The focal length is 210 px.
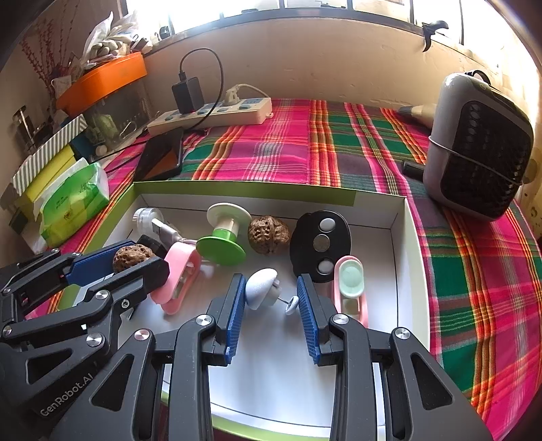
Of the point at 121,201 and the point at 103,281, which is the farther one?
the point at 121,201

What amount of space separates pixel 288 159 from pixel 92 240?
8.33 inches

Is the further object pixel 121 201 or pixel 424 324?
pixel 121 201

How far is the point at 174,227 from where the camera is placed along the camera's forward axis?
0.171 meters

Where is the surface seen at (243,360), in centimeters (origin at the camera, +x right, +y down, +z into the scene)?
(-1.5, 7.6, 10.2)

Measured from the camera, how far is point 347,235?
0.386 feet

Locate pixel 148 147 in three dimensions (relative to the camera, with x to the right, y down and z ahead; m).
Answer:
(-0.203, -0.135, 0.289)

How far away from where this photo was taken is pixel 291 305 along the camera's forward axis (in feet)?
0.374

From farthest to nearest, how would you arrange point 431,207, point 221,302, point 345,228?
point 431,207 → point 345,228 → point 221,302

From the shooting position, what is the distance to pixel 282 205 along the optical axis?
153 mm

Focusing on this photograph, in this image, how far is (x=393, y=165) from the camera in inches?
8.02

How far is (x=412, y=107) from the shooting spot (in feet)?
0.883

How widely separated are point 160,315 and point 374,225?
0.563 feet

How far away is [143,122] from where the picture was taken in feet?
1.423

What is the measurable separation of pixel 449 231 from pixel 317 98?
387 mm

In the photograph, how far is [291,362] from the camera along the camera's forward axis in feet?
0.324

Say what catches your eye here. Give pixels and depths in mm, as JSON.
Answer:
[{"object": "thin pin", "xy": [263, 292], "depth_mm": 106}, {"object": "green-and-white spool", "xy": [222, 237], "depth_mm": 129}, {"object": "black oval remote", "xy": [320, 244], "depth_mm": 122}]

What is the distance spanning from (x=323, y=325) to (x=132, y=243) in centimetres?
13.0
